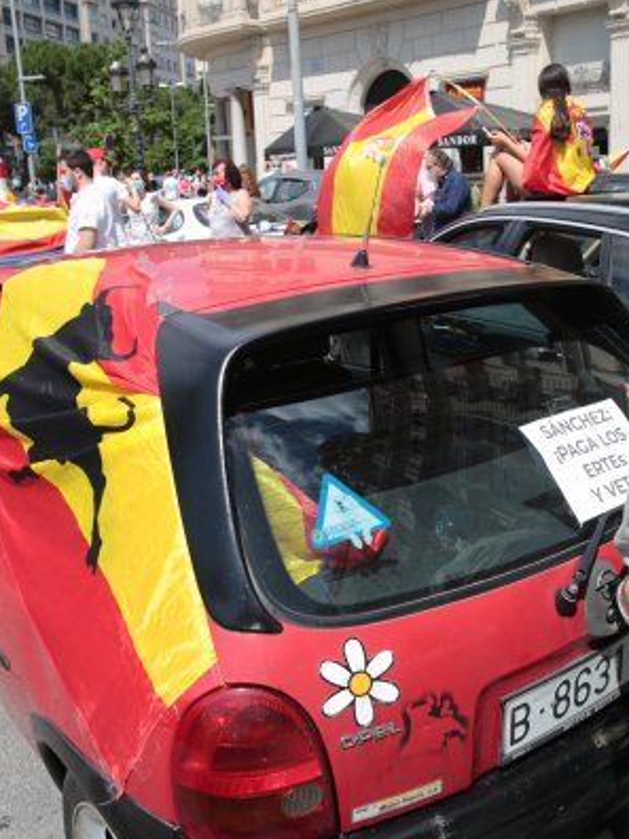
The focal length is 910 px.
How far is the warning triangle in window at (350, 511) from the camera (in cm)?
187.9
